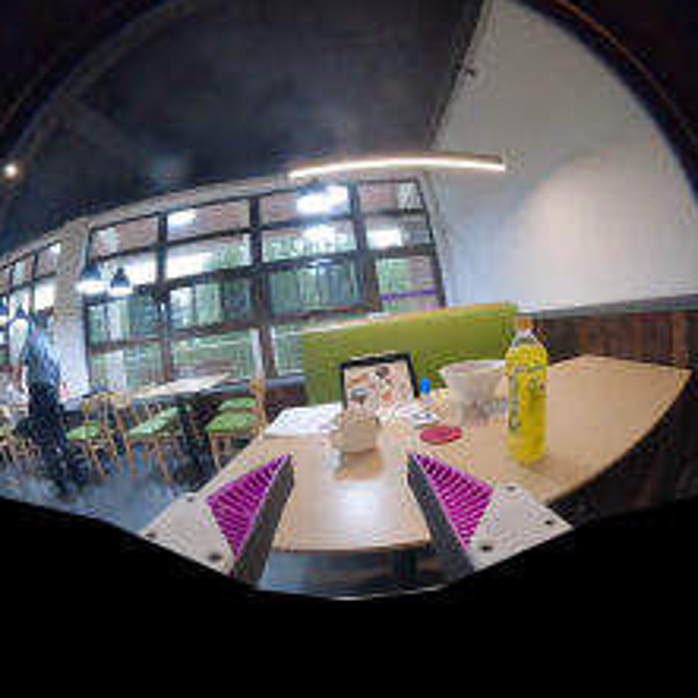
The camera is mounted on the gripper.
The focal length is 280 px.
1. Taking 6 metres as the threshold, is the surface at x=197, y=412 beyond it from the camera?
no
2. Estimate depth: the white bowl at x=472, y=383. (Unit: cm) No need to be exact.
Somewhere near 64 centimetres.
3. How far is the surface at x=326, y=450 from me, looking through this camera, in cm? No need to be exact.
Roughly 55 centimetres.
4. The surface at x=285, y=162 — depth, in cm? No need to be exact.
Around 280 centimetres.
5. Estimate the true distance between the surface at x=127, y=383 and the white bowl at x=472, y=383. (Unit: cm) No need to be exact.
That's roughly 413 centimetres.
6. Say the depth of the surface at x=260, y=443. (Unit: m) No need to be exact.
I'd say 0.62 metres.
